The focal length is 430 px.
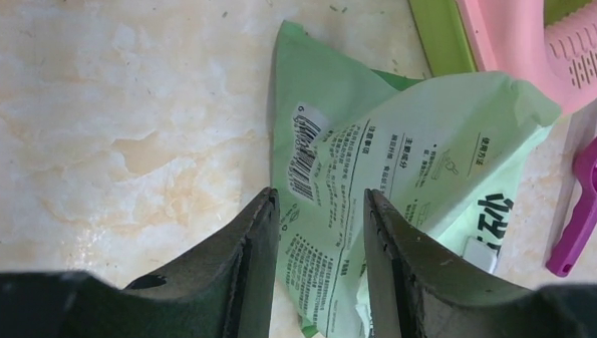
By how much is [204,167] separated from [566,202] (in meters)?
0.468

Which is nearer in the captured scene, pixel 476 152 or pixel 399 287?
pixel 399 287

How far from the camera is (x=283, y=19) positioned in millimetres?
332

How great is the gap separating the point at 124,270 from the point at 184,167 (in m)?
0.085

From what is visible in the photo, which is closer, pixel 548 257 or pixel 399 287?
pixel 399 287

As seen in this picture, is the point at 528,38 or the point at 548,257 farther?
the point at 548,257

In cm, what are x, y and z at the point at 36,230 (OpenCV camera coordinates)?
(-17.1, 4.0, 29.4)

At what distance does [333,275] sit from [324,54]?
15.9 centimetres

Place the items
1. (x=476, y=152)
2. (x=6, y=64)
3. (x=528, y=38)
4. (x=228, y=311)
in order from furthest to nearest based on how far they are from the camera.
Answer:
(x=528, y=38), (x=6, y=64), (x=476, y=152), (x=228, y=311)

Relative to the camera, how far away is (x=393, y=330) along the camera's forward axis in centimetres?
8.9

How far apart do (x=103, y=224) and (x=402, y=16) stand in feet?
0.971

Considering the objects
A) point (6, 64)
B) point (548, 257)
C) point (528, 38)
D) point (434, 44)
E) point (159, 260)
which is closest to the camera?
point (6, 64)

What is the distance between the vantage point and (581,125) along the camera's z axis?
1.719 ft

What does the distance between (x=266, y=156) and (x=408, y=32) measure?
0.569ft

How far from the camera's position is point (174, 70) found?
12.10 inches

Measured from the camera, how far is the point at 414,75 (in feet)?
1.305

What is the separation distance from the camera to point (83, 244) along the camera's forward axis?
308 millimetres

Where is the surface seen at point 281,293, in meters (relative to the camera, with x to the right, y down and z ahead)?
(-0.014, 0.108, 0.385)

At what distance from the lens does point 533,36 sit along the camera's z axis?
11.42 inches

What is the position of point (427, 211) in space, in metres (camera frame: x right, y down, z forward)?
(0.073, 0.023, 0.241)

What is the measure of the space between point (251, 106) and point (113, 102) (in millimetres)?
97

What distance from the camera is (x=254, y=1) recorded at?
32.0 cm

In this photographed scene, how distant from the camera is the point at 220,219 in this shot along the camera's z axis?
1.136ft
